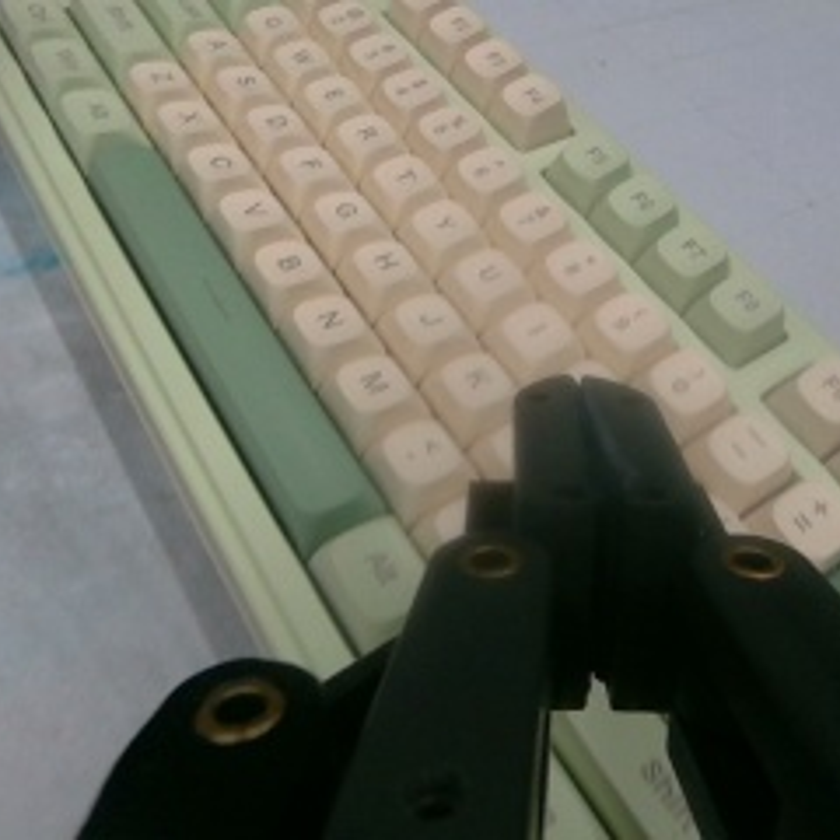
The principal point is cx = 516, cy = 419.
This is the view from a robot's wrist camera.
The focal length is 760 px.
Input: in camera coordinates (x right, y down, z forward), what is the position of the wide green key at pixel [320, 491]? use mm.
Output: (-36, 13, 140)
